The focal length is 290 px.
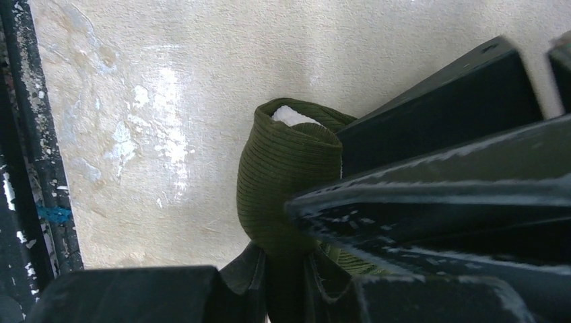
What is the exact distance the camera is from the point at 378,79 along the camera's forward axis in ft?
0.436

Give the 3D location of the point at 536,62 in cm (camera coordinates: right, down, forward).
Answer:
(11.5, -4.8, 13.5)

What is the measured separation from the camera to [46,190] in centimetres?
14.3

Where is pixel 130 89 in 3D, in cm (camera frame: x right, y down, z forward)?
(-7.0, -3.3, 12.7)

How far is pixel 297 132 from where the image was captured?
0.327 feet

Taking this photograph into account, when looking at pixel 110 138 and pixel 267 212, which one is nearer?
pixel 267 212

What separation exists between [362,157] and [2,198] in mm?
166

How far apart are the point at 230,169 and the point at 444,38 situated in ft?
0.375

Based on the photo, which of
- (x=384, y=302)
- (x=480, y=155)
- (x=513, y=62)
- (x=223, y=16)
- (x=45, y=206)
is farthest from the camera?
(x=45, y=206)

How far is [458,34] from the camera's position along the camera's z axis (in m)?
0.129

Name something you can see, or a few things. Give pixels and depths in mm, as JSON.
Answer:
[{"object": "underwear", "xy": [283, 175], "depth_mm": 102}, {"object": "table", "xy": [135, 101], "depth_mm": 128}]

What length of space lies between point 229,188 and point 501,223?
0.364 feet

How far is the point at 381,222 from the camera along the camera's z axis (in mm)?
80

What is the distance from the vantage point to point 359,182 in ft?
0.265

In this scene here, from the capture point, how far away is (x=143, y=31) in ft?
0.393

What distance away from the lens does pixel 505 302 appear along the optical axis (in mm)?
31

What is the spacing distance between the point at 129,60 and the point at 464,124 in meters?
0.137

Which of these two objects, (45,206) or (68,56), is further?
(45,206)
